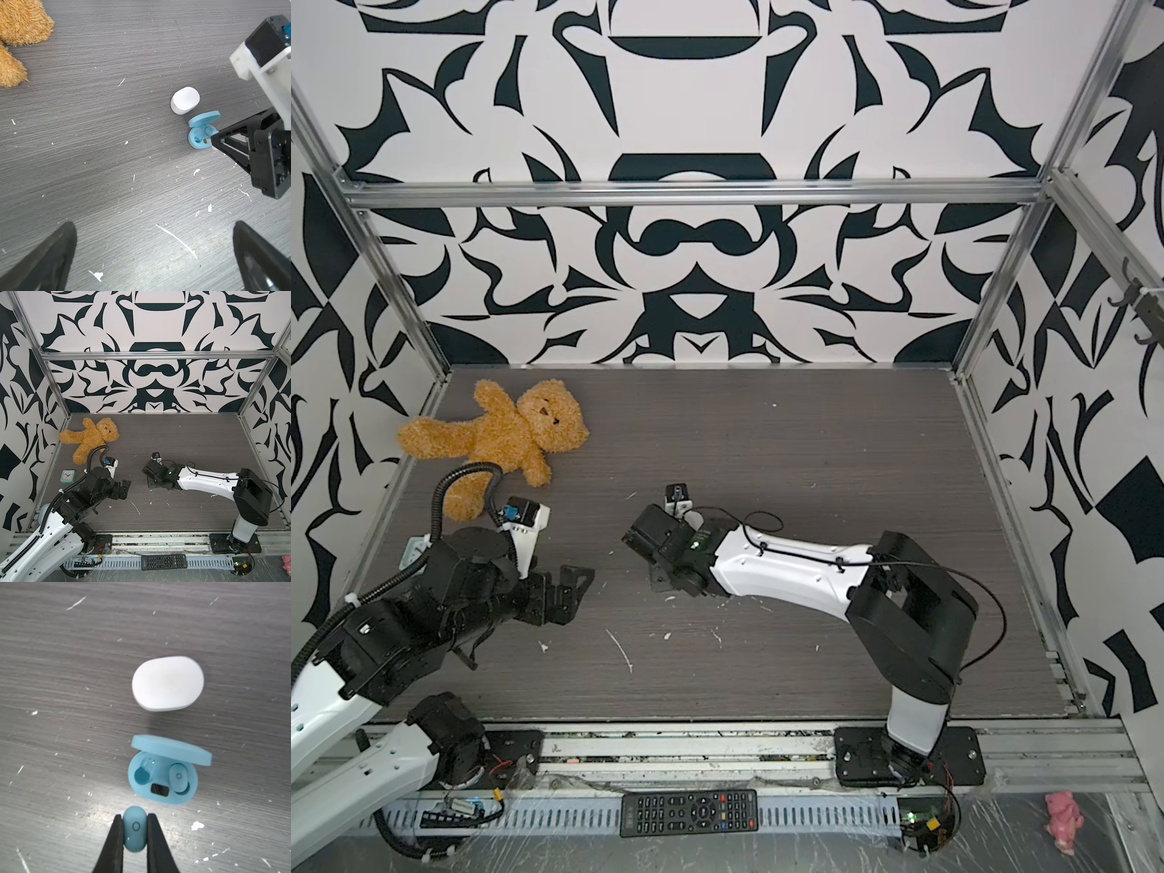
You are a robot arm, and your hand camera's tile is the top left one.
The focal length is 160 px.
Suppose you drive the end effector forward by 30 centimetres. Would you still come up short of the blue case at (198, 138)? no
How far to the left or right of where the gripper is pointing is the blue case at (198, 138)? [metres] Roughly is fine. 0.09 metres to the right, more or less.
